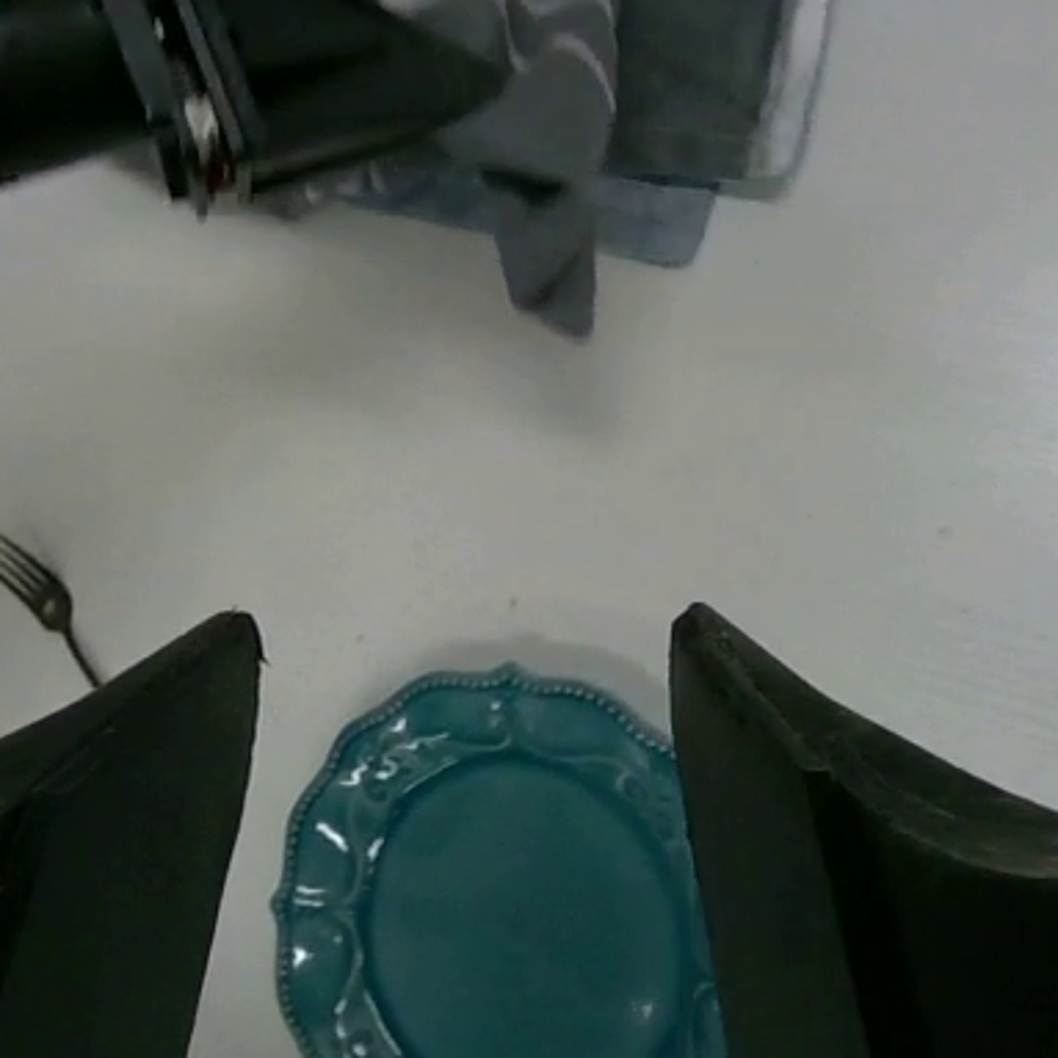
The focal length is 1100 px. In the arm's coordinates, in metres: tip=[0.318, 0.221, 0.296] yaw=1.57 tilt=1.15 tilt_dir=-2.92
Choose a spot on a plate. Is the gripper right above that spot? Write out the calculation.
Plate: at (498, 979)
Going straight down, the gripper lands at: (820, 690)
Gap right in the picture ≈ -0.128 m
Gap up in the picture ≈ -0.106 m
Picture right, in the arm's axes = (cos(yaw), sin(yaw)) = (cos(1.57), sin(1.57)) = (0.001, 1.000)
Picture up, in the arm's axes = (-sin(yaw), cos(yaw)) = (-1.000, 0.001)
Move = gap right * picture right + gap up * picture up = -0.128 * (0.001, 1.000) + (-0.106) * (-1.000, 0.001) = (0.106, -0.128) m
New position = tip + move = (0.318, 0.221) + (0.106, -0.128) = (0.424, 0.093) m
Distance to move = sqrt(0.106^2 + (-0.128)^2) = 0.166 m
Lined up (within 0.02 m)? 0.166 >= 0.02, so no
